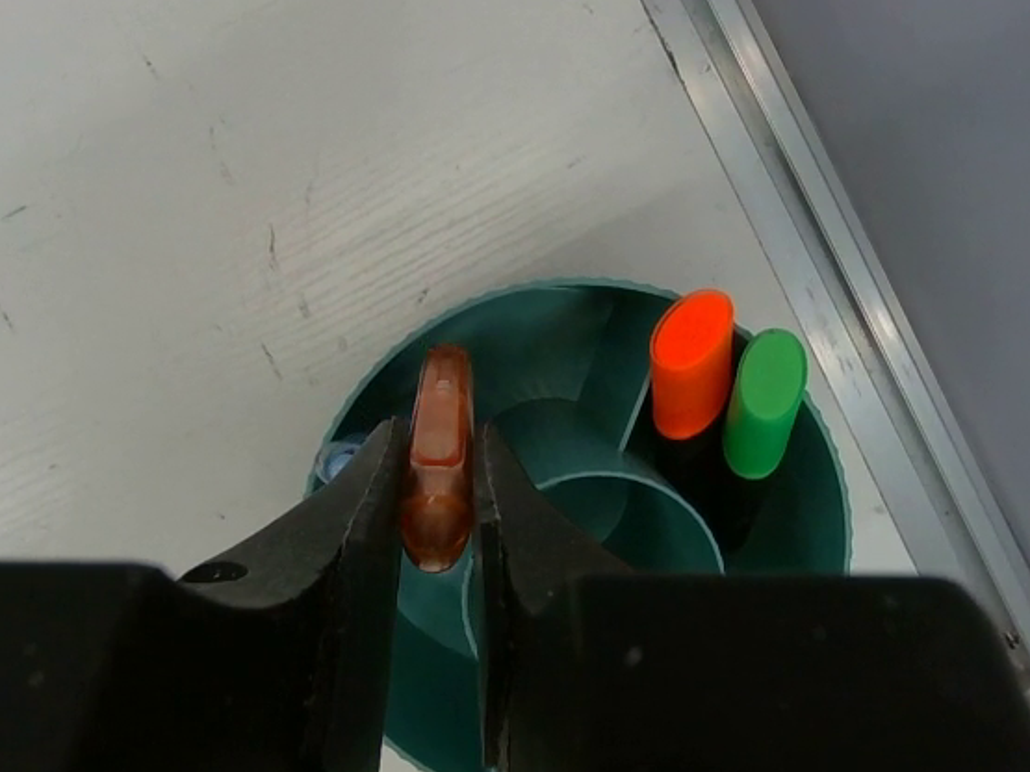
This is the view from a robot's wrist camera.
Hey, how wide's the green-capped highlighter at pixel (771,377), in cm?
Just about 1.5 cm.
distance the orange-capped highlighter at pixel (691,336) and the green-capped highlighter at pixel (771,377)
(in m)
That's roughly 0.020 m.
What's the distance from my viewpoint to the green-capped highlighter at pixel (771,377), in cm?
That's 16.6 cm.
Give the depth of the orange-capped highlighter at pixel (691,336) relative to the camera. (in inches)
It's roughly 6.7 in from the lens.
